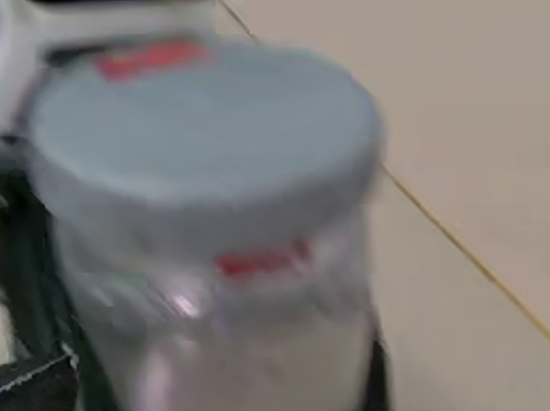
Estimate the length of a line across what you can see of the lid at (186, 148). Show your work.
Real span ≈ 4.9 cm
Edges: (30, 148), (380, 148)
Apparent span = 380 − 30 = 350 px
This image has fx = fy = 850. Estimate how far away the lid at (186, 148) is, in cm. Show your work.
Depth = focal length × real span ÷ apparent span = 850 × 4.9 ÷ 350 = 11.9 cm
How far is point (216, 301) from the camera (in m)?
0.114
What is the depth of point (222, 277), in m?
0.112
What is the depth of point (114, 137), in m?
0.117
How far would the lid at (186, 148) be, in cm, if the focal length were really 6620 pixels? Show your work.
Depth = focal length × real span ÷ apparent span = 6620 × 4.9 ÷ 350 = 92.7 cm
